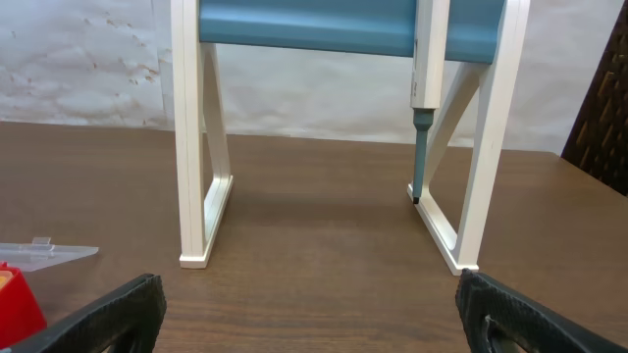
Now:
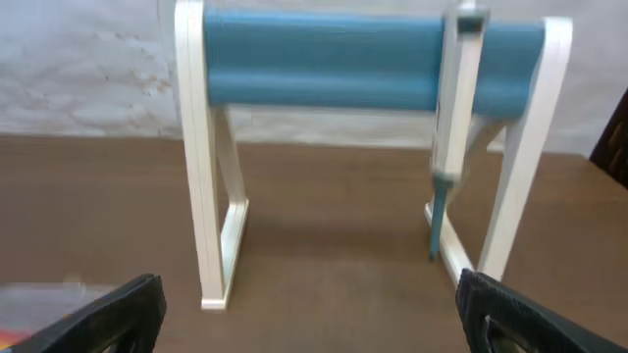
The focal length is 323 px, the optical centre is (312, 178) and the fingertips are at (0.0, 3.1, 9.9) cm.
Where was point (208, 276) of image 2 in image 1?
[189, 231]
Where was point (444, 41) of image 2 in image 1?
out of view
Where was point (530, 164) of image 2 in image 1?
[503, 111]
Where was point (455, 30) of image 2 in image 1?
out of view
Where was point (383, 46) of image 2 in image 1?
out of view
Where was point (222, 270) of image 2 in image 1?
[203, 229]
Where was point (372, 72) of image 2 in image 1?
[355, 15]
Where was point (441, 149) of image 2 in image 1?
[419, 85]
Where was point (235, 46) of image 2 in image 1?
out of view
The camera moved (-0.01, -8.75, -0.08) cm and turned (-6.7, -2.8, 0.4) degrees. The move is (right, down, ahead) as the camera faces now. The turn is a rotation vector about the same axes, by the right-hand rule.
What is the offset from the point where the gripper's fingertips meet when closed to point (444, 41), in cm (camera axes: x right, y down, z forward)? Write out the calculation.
In image 1: out of view, so can't triangulate
Depth by eye ≈ 24.6 cm
Right of the camera ≈ 10.1 cm
Down from the camera ≈ -10.6 cm
Offset = (right, down, depth) − fingertips = (10.1, -10.6, 24.6) − (0.0, 3.1, 9.9) = (10.1, -13.7, 14.7) cm
Between the fingers? no
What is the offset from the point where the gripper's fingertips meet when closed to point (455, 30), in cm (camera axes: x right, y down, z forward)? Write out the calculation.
In image 1: out of view, so can't triangulate
Depth by eye ≈ 22.7 cm
Right of the camera ≈ 10.2 cm
Down from the camera ≈ -10.5 cm
Offset = (right, down, depth) − fingertips = (10.2, -10.5, 22.7) − (0.0, 3.1, 9.9) = (10.2, -13.6, 12.8) cm
Between the fingers? no
